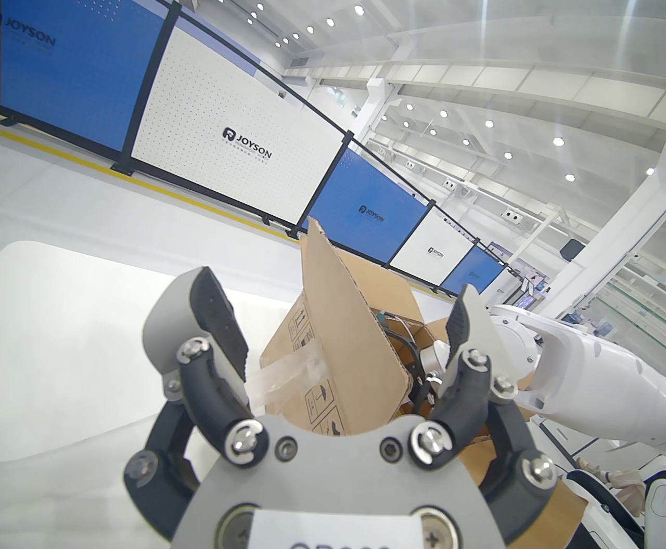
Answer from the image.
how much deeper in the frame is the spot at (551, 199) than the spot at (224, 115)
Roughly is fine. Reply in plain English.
The front-to-back separation from the spot at (224, 115) back to the spot at (551, 199) is 5.8m.
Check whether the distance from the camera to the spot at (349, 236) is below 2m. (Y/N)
N
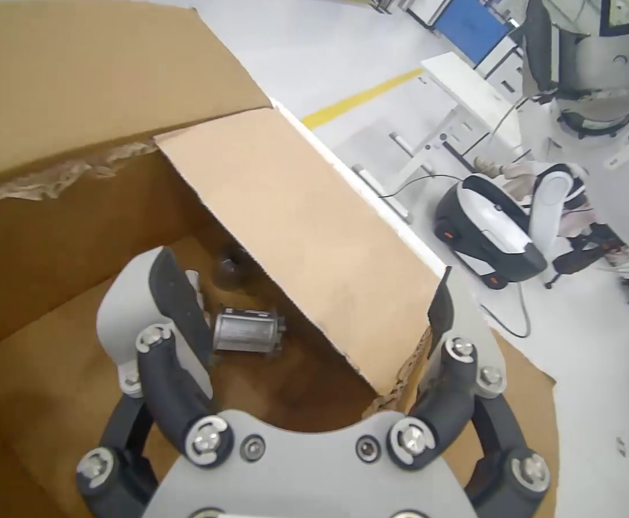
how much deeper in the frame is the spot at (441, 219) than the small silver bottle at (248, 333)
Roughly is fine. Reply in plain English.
The front-to-back separation from the small silver bottle at (248, 333) back to the spot at (441, 219) is 1.5m.
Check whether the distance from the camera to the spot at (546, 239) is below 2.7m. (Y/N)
Y
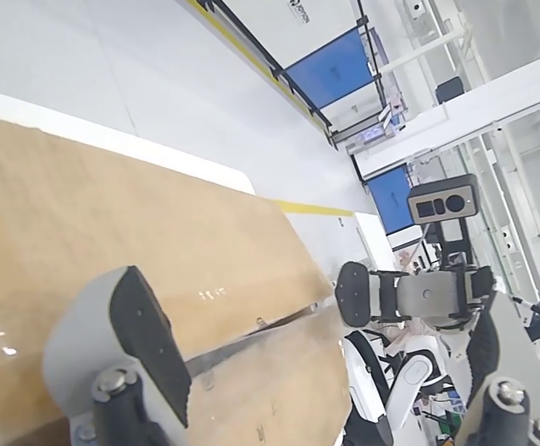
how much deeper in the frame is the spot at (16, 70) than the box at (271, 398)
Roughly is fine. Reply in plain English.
The front-to-back separation from the box at (271, 398) back to the spot at (16, 70) is 1.0m.
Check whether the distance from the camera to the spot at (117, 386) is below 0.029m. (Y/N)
N
